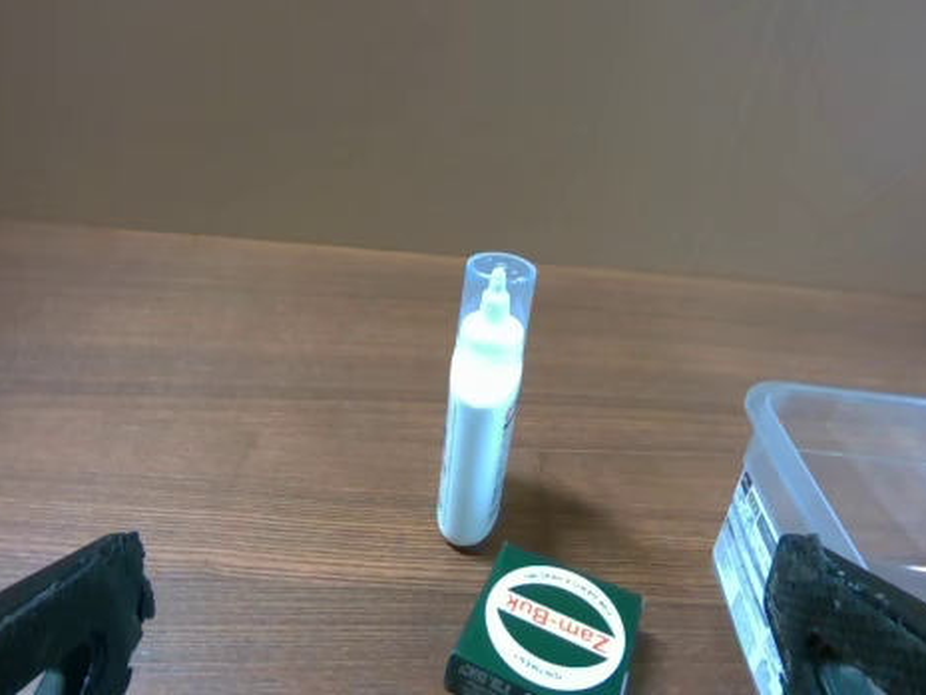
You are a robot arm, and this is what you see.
Which one is closer to the fingertips here, the container at x=883, y=472 or the small spray bottle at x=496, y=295?
the small spray bottle
In the end effector's frame, what's the up/down move from the current aim to the small green Zam-Buk box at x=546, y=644?
down: 5.7 in
How far should the hand move laterally to line up with the small green Zam-Buk box?
right: 1.3 in
How far must the end effector move forward until its tips are level with the small green Zam-Buk box?
about 4.0 in
